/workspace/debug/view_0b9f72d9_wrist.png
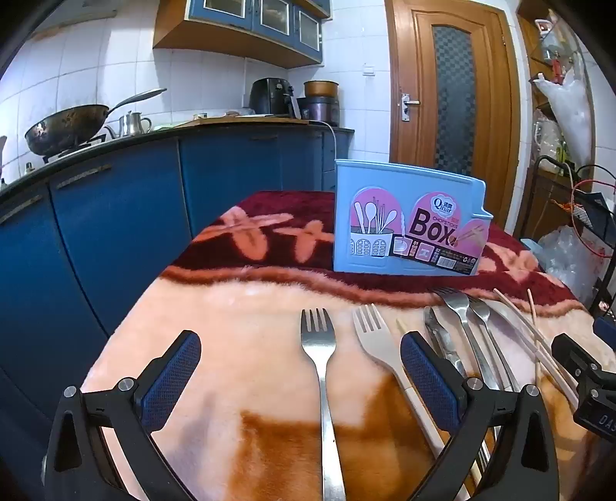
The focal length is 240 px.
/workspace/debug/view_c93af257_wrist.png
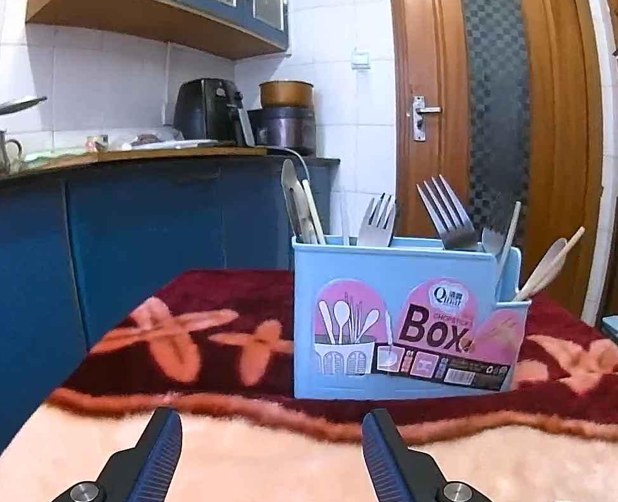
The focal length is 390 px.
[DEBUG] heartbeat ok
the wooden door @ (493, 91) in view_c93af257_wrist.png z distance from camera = 1.31 metres
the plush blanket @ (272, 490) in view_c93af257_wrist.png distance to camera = 0.18 metres
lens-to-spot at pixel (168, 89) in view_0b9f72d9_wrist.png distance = 0.78 metres
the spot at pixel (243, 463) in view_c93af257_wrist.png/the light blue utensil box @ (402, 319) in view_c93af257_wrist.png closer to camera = the spot at pixel (243, 463) in view_c93af257_wrist.png
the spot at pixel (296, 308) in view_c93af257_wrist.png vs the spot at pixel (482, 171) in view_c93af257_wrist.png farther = the spot at pixel (482, 171) in view_c93af257_wrist.png
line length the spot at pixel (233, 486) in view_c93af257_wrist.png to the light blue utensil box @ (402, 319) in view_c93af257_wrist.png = 0.16 metres
